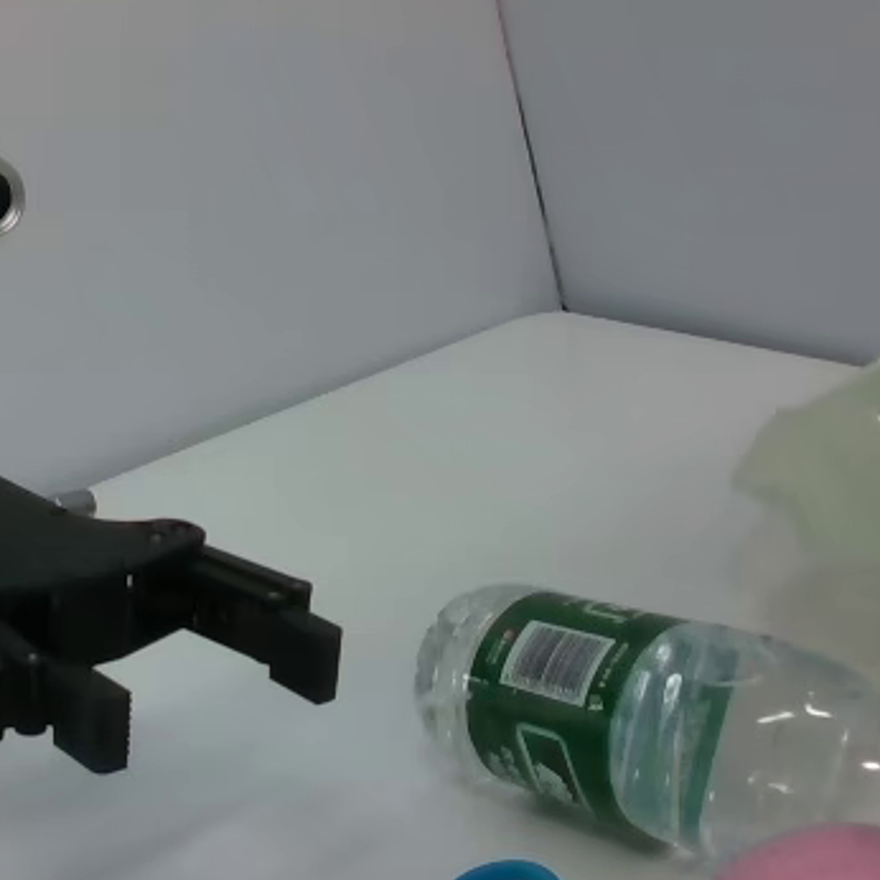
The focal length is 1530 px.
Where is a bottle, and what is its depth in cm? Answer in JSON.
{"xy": [710, 738], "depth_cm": 39.3}
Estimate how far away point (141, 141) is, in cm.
86.3
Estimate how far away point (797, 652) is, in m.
0.410
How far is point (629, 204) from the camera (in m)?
0.862
